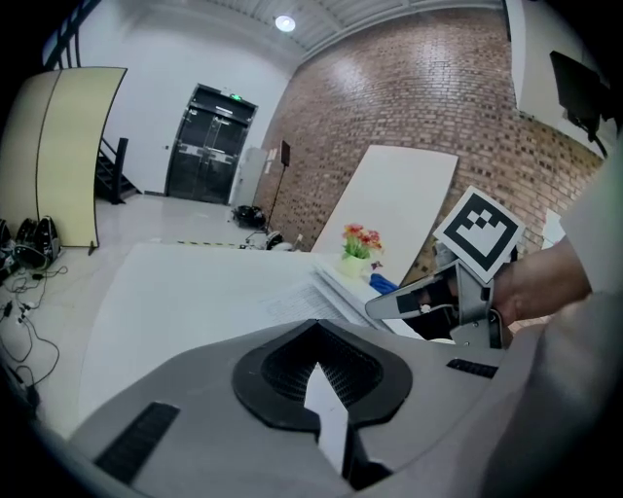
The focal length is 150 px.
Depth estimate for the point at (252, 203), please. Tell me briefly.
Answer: Looks like 386.8cm.
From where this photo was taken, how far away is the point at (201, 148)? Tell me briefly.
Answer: 309.4cm from the camera.
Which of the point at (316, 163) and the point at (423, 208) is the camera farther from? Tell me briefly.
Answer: Farther: the point at (316, 163)
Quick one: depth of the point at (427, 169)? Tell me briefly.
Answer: 92.2cm from the camera.
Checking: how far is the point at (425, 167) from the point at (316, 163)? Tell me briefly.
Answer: I get 153.2cm.
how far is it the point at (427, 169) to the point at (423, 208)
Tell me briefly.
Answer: Estimated: 35.8cm.
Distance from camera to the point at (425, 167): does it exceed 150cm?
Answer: no
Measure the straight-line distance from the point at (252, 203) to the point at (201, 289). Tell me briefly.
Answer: Somewhere around 415.7cm.
